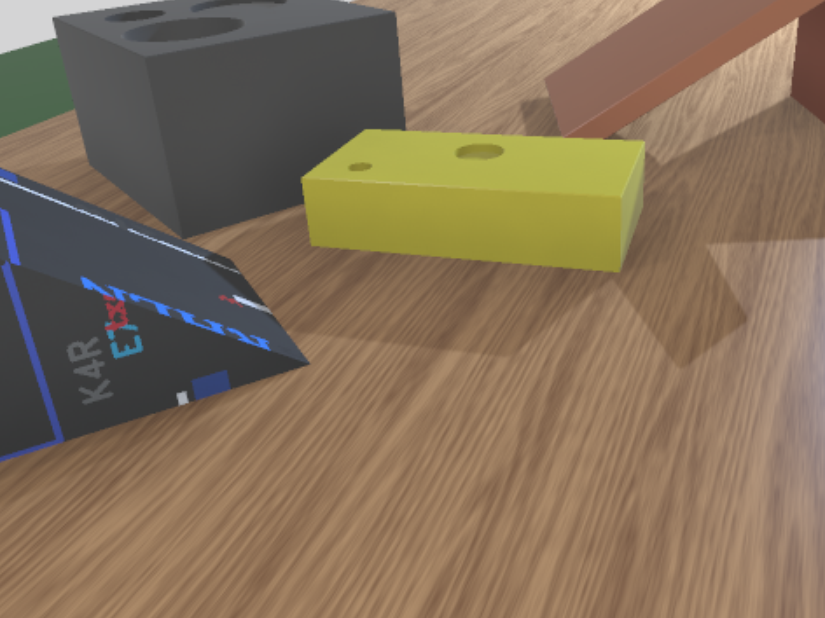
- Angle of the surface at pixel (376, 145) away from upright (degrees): 90
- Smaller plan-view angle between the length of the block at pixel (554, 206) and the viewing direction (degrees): 67
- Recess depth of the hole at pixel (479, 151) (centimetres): 0.4
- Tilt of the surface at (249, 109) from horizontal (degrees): 90
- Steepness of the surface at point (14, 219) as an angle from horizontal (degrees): 38
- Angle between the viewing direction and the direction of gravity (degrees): 62
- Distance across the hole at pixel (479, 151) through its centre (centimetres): 2.0
